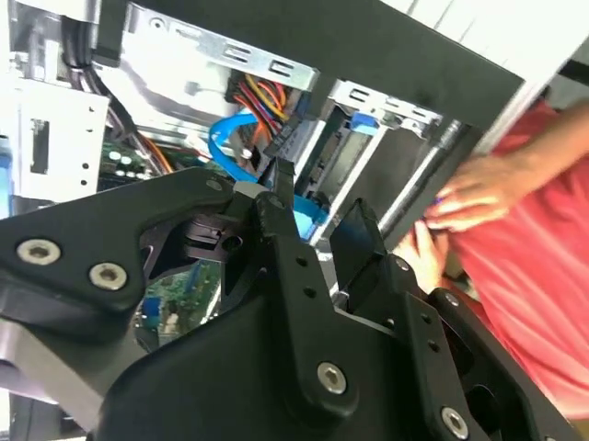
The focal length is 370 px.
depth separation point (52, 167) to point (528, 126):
57 centimeters.
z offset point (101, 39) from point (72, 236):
7 centimeters.
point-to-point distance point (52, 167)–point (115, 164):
17 centimeters.
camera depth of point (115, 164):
33 centimeters.
